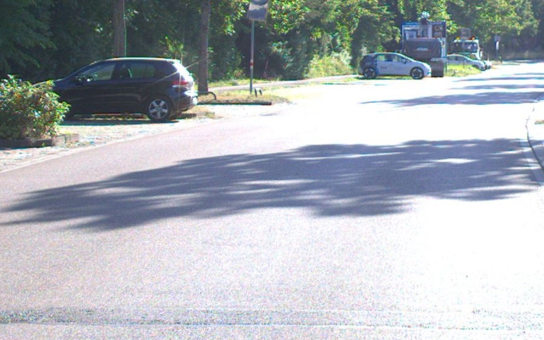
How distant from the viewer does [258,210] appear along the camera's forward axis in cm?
2036

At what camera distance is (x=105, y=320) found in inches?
492

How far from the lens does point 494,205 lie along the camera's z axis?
21419 mm

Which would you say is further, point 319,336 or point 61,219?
point 61,219

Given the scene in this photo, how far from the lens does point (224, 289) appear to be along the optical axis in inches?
551

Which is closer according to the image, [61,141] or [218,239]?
[218,239]

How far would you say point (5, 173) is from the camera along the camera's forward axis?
28.4 meters

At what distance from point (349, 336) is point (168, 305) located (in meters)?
1.67

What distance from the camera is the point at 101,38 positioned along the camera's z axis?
75.3m

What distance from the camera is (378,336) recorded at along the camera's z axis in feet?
38.9

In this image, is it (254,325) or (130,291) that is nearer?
(254,325)

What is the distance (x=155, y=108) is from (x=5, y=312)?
36.0 m

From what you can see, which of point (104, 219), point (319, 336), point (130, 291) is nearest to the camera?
point (319, 336)

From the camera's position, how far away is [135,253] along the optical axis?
641 inches

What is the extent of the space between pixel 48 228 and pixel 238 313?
665 centimetres

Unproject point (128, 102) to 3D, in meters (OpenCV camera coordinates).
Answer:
(-3.34, -1.58, 48.94)

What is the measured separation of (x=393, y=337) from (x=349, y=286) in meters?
2.39

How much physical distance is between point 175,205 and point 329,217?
7.34ft

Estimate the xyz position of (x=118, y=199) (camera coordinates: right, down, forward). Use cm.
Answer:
(-164, 31, 2248)

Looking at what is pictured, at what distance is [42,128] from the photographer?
35.6 m

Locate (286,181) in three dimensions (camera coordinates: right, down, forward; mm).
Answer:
(169, 144, 25099)

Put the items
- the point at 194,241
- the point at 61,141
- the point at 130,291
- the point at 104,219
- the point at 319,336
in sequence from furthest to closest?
the point at 61,141 > the point at 104,219 > the point at 194,241 > the point at 130,291 > the point at 319,336

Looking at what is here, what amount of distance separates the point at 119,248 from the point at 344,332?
5.18m
